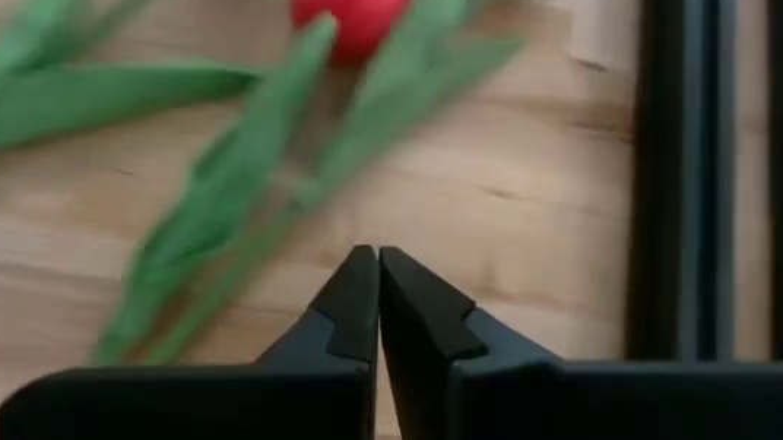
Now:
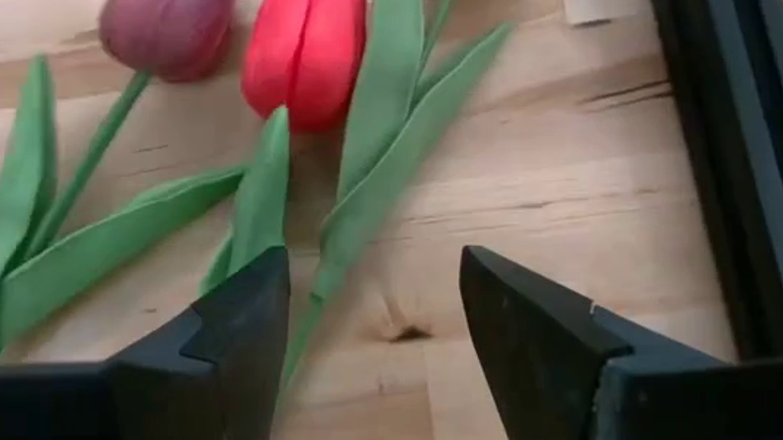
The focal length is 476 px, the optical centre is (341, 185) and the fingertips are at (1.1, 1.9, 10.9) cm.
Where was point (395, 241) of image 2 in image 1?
[373, 186]
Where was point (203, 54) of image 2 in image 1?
out of view
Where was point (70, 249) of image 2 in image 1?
[83, 78]
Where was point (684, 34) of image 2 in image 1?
[656, 96]
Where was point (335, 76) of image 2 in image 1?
[377, 18]
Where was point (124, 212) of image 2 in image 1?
[145, 66]
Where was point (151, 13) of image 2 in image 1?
out of view
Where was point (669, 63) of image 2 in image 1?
[637, 118]
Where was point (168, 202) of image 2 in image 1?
[189, 72]
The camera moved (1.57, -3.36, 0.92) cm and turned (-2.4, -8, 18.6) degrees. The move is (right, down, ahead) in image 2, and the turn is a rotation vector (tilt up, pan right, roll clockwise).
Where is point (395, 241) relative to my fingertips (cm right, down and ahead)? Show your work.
Same point in image 1: (373, 186)
Lens distortion: small
Without the rotation = (373, 186) rotated by (2.4, 8, -18.6) degrees = (435, 145)
Shift in y = 145 - 241 = -96 px
Pixels from centre = 145 - 185 = -40 px
Depth = (focal length · move down - pixels from centre · move ahead) / shift = (476 · (-3.36) - (-40) · 0.92) / (-96) = (-1599.36 - (-36.8)) / (-96) = -1562.56 / (-96) = 16.3 cm
Right of the camera = (x - centre x) · depth / focal length = (395 - 341) · 16.3 / 476 = 1.8 cm
Down from the camera = (y - centre y) · depth / focal length = (241 - 185) · 16.3 / 476 = 1.9 cm
From the fingertips = (right, down, depth) - fingertips = (1.8, 1.9, 16.3) - (1.1, 1.9, 10.9) = (0.7, 0.0, 5.4) cm
Between the fingers? no
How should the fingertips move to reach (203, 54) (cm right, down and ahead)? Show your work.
Same point in image 1: out of view, so can't triangulate
Depth by eye ≈ 14.9 cm
Right of the camera = (x - centre x) · depth / focal length = (203 - 341) · 14.9 / 476 = -4.3 cm
Down from the camera = (y - centre y) · depth / focal length = (54 - 185) · 14.9 / 476 = -4.1 cm
From the fingertips = (right, down, depth) - fingertips = (-4.3, -4.1, 14.9) - (1.1, 1.9, 10.9) = (-5.4, -6.0, 4.0) cm
Between the fingers? no
